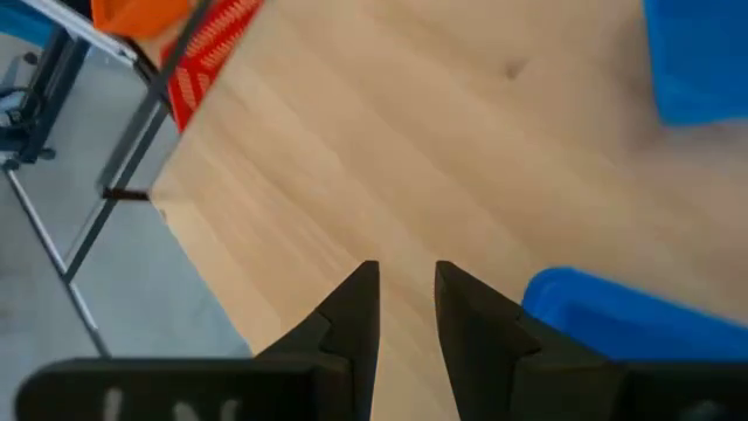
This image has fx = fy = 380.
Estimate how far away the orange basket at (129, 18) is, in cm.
45.0
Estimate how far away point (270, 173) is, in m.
0.23
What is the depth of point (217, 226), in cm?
24.3
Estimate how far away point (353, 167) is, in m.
0.20
